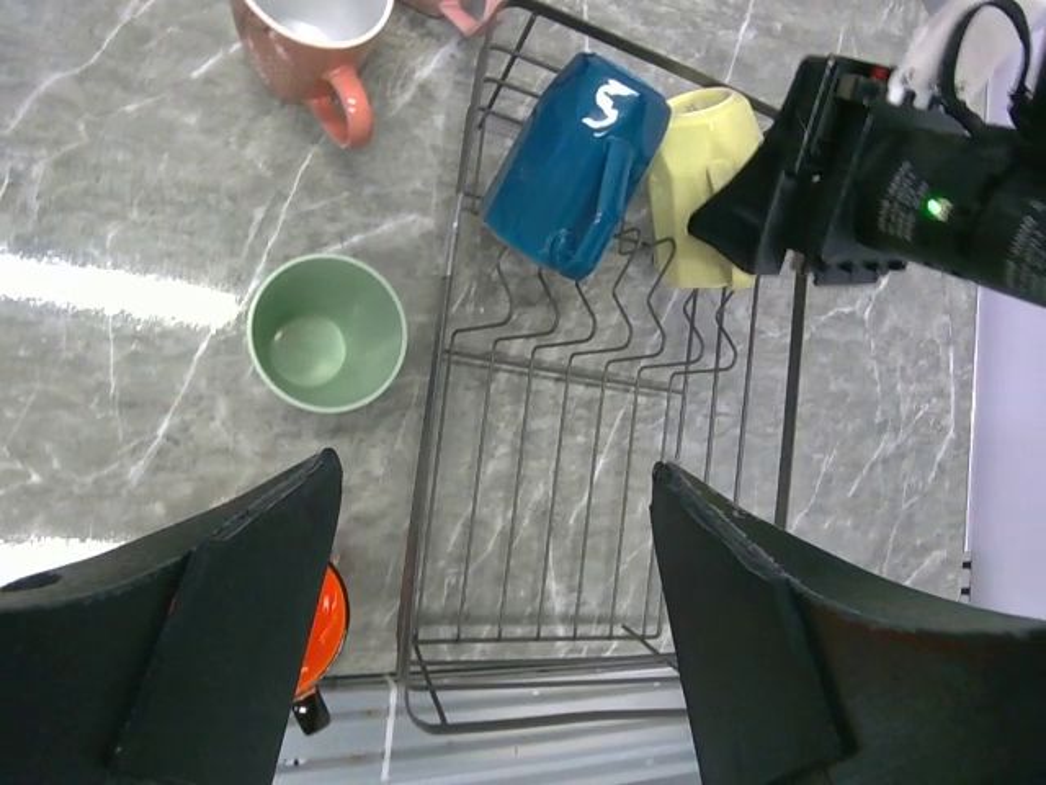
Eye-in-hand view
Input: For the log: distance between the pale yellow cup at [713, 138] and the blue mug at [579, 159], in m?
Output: 0.093 m
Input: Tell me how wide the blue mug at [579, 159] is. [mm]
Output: 75 mm
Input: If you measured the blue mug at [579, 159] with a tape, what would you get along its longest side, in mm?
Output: 112 mm
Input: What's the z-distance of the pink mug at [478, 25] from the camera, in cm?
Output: 38.7 cm
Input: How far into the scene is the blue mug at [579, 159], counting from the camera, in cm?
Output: 35.1 cm
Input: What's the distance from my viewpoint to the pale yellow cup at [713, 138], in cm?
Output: 38.2 cm
